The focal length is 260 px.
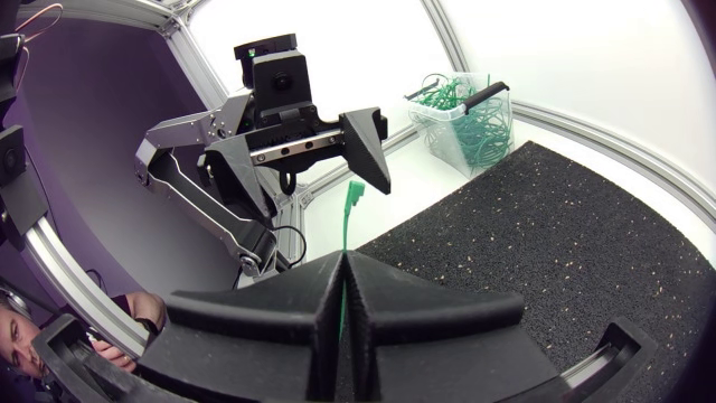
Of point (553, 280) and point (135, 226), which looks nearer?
point (553, 280)

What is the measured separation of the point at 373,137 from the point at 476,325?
160 mm

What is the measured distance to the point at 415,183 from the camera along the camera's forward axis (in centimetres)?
60.3

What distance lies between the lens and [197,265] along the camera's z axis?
1.605 meters

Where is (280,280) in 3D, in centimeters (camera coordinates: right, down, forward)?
(-1.7, 2.4, 6.2)

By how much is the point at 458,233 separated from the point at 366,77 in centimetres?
55.0

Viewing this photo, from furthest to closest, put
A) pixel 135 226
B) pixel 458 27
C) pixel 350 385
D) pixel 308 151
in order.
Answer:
pixel 135 226 → pixel 458 27 → pixel 350 385 → pixel 308 151

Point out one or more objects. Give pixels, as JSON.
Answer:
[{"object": "transparent bin", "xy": [464, 118]}]

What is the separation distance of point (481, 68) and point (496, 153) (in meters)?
0.388

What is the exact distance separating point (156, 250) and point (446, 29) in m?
1.927

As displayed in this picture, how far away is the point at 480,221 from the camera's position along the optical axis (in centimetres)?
39.0

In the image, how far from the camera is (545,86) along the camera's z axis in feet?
1.474

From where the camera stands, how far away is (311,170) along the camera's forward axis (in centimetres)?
83.2

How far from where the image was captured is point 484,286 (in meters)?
0.296

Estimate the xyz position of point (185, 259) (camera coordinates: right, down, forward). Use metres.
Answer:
(-1.173, 0.508, 1.520)

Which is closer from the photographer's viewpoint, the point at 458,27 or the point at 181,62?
the point at 181,62

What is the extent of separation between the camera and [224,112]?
269mm

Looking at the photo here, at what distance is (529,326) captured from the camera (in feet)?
0.698
